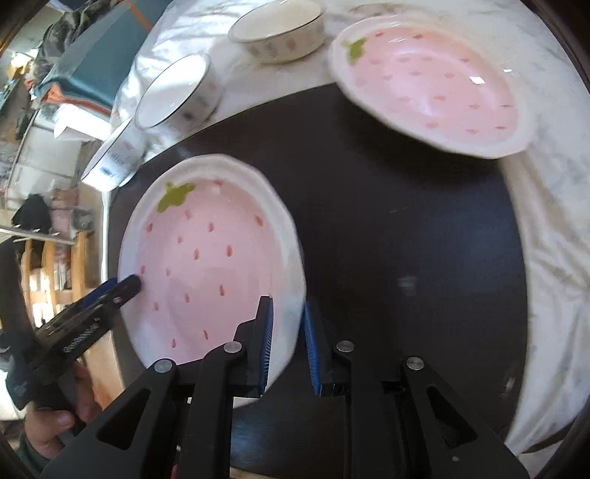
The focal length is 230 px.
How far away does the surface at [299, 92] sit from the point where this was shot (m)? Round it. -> 0.19 metres
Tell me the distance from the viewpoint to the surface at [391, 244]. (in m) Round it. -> 0.15 metres
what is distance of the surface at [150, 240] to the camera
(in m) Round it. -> 0.20 metres
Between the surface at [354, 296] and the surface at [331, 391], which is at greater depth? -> the surface at [354, 296]
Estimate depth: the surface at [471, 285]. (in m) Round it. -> 0.13 metres
